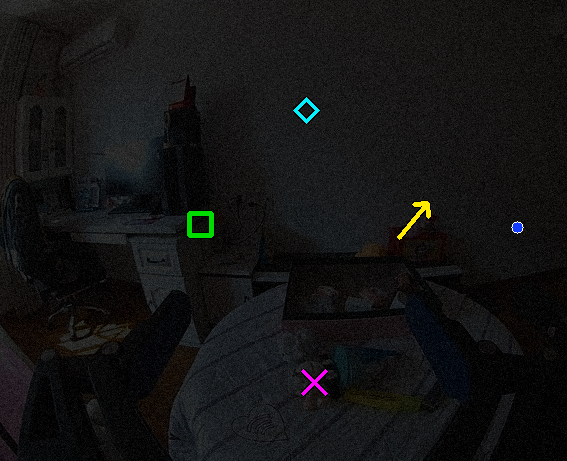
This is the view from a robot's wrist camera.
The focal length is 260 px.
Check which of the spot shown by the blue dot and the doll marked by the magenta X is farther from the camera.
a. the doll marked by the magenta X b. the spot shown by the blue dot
b
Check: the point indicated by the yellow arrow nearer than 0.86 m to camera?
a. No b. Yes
a
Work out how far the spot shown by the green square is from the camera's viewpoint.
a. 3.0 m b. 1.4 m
b
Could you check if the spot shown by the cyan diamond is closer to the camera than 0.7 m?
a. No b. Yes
a
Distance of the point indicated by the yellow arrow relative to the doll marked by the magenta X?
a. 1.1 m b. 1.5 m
b
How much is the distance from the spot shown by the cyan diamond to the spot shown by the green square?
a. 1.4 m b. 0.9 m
b
